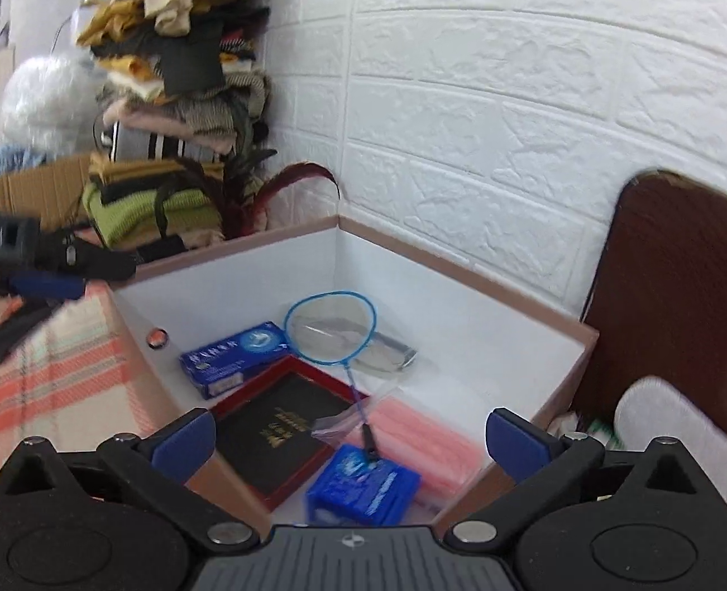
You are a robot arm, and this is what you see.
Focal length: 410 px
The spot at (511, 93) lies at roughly 12 in from the camera.
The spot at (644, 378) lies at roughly 10 in from the camera.
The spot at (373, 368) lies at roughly 16 in from the camera.
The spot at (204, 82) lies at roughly 18 in from the camera.
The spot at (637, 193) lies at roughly 9 in from the camera.
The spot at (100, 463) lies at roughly 3 in from the camera.
